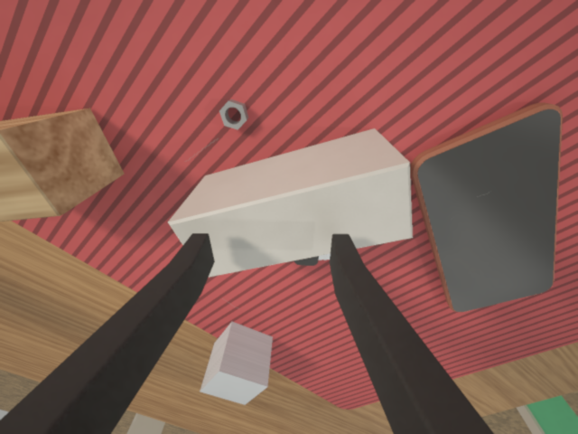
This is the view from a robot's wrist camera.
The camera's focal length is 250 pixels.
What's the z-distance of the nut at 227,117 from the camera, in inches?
~5.3 inches
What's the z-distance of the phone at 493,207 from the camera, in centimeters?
~15.3 centimeters
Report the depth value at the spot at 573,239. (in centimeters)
~17.4 centimeters
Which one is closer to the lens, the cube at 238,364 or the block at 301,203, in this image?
The block
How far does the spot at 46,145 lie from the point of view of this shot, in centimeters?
~11.3 centimeters
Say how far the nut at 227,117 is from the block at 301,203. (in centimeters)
~7.0 centimeters
